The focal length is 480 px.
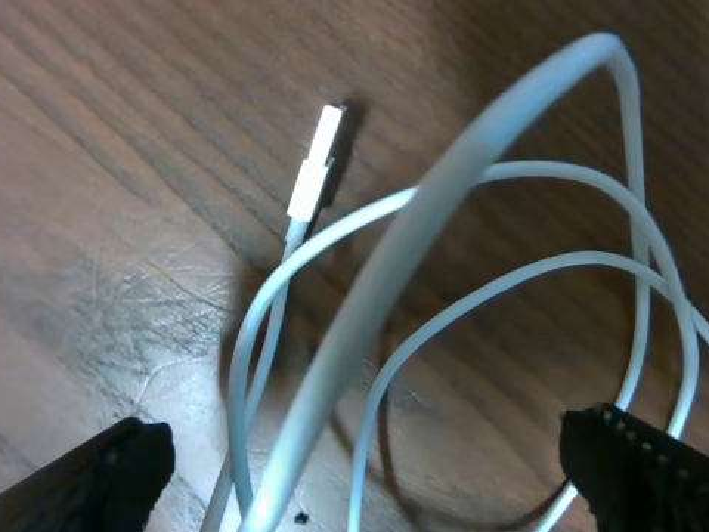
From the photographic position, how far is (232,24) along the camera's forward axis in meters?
0.116

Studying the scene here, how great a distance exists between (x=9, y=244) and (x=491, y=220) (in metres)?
0.121

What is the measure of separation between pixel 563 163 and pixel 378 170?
0.046 metres

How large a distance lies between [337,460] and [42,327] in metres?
0.083

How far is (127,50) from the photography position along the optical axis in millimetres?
117

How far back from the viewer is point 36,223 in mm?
121

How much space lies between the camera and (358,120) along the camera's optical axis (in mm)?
118

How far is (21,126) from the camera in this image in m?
0.119

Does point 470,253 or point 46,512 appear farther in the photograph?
point 470,253

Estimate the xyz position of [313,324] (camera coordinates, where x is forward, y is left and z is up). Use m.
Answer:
(0.122, 0.010, -0.015)

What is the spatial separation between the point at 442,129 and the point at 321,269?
0.150 feet

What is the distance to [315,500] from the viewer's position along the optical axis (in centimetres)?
12.6

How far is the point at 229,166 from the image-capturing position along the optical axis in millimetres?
119

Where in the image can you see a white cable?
(355, 334)

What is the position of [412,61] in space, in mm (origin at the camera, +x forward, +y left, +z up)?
(116, -14, 50)

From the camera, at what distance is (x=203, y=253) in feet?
0.397

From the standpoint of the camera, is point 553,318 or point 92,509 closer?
point 92,509
